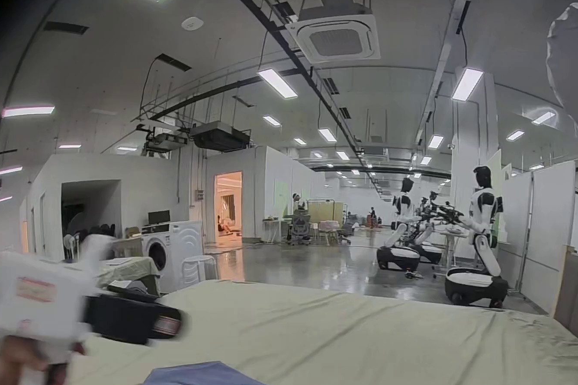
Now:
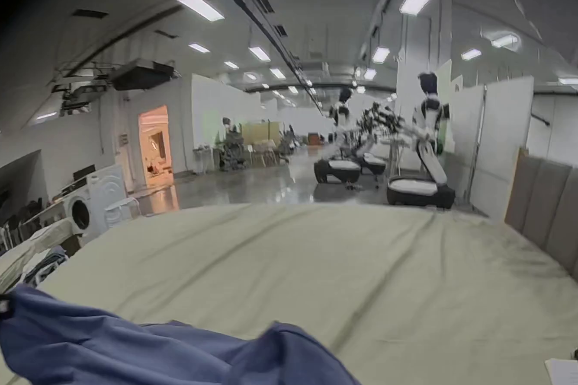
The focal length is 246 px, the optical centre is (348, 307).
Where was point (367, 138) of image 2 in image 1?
[426, 226]
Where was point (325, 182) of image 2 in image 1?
[386, 269]
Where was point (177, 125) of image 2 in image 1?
[250, 193]
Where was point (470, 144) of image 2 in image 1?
[520, 233]
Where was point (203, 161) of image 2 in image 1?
[271, 231]
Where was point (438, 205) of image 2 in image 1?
[492, 298]
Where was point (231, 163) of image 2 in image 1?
[297, 238]
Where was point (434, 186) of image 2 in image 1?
[489, 278]
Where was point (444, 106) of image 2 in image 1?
[498, 198]
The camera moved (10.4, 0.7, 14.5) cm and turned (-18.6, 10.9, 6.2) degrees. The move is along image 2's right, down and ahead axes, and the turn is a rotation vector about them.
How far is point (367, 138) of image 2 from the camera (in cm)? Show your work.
Same point in image 1: (426, 226)
Lens distortion: too large to triangulate
Depth ≈ 416.1 cm
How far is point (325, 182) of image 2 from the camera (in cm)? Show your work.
Same point in image 1: (386, 269)
Lens distortion: too large to triangulate
Depth ≈ 356.1 cm
